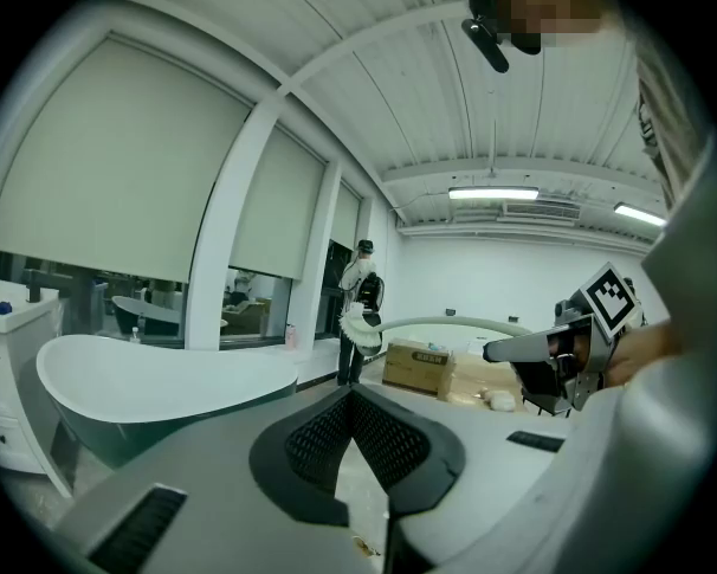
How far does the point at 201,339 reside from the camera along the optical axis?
34.63 inches

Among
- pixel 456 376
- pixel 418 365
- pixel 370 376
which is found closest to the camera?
pixel 456 376

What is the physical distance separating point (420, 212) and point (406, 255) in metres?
0.91

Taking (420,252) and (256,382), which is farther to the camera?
(420,252)

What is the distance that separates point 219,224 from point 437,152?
7.870 ft

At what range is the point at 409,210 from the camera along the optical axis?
3274 millimetres

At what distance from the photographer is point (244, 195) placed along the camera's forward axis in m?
1.06

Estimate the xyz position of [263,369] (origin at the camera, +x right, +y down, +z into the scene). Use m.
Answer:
(-0.667, 0.579, 1.087)

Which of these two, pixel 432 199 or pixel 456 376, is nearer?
pixel 456 376

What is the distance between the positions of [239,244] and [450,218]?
11.636 feet

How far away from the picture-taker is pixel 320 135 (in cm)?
151.1

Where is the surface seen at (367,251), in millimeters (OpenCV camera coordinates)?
(100, -397, 1973)

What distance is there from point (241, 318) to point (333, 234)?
1.38 metres

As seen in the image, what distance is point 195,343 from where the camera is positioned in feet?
2.77

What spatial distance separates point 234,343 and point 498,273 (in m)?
4.03

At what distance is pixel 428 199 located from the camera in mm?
2847

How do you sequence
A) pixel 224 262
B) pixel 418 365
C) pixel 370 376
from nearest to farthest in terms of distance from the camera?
pixel 224 262, pixel 418 365, pixel 370 376

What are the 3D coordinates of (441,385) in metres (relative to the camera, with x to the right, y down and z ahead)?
(0.736, 0.854, 1.362)

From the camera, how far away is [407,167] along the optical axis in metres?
2.15

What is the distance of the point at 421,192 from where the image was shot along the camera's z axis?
2.69 m

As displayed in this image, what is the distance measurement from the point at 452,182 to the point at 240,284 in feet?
9.82

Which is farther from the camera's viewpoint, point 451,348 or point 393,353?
point 451,348

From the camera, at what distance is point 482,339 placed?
8.785ft
